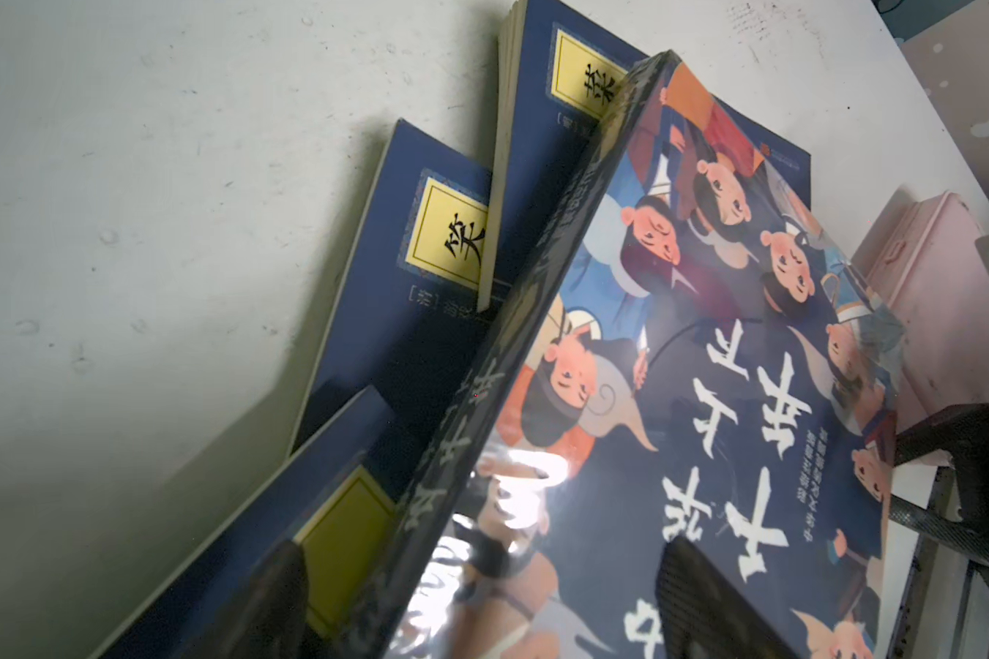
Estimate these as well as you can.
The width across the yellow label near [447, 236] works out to 25mm.
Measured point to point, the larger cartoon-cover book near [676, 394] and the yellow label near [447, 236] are 87mm apart.
